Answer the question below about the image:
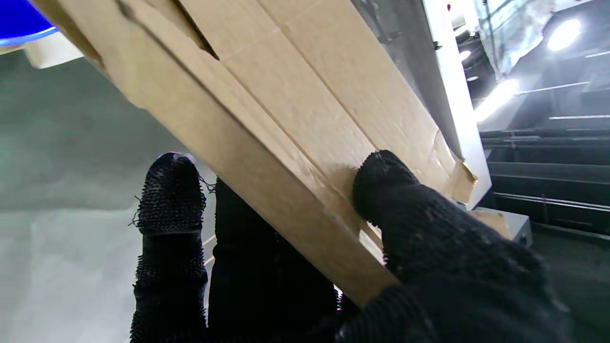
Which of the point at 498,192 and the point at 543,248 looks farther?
the point at 498,192

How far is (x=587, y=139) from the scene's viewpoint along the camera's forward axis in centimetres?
252.8

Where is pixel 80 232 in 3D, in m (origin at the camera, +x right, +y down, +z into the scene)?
(-0.382, 0.101, 0.451)

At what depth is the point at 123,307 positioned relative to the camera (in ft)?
1.609

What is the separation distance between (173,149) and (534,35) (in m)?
2.666

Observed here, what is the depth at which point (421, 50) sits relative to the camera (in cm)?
108.9

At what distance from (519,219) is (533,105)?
2.223 metres

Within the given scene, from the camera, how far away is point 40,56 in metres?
0.452

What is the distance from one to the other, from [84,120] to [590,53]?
540.2cm

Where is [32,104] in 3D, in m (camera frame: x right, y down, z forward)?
(-0.457, -0.119, 0.437)

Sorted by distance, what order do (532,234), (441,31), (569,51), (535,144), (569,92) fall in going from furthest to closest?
(569,51)
(569,92)
(535,144)
(532,234)
(441,31)

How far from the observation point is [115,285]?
483 mm

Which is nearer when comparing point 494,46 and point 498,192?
point 494,46

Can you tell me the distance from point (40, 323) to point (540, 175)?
316.0cm

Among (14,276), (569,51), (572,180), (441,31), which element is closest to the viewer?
(14,276)

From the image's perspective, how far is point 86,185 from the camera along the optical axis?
0.459 meters

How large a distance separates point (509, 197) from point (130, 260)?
9.997 feet

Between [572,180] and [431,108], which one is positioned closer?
[431,108]

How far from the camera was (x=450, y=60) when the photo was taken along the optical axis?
1.205 meters

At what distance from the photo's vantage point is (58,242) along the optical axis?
0.433 metres

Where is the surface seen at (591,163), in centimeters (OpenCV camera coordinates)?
(260.8, -9.6, 227.7)

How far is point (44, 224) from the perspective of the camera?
1.387 feet

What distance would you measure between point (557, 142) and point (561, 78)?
1497 millimetres
